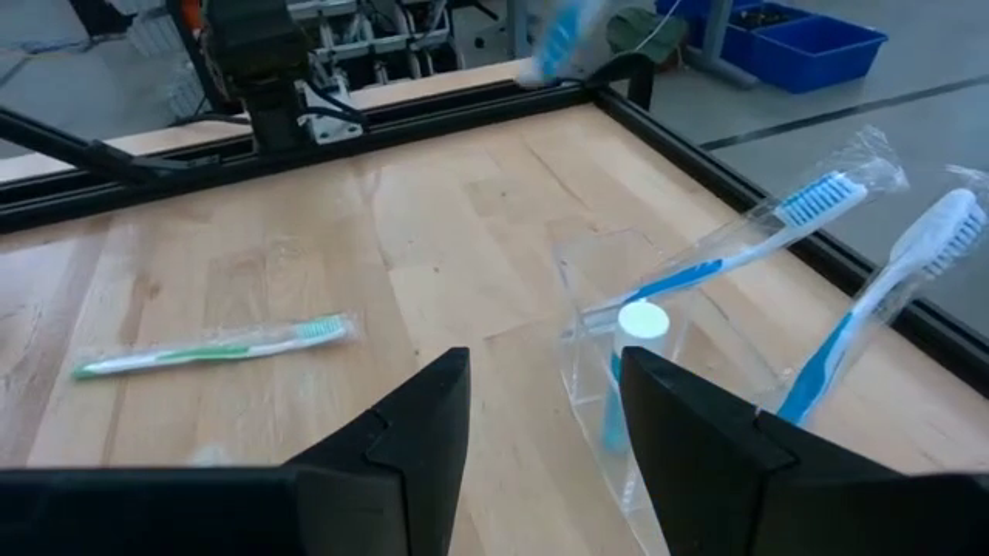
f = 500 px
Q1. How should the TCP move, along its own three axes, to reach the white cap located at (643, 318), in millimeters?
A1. Right by 55 mm, down by 39 mm, forward by 106 mm.

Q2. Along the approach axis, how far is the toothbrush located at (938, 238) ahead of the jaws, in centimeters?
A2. Approx. 6.6 cm.

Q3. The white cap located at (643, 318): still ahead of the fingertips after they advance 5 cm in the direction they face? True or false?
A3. True.

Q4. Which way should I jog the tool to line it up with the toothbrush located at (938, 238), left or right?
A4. Right.

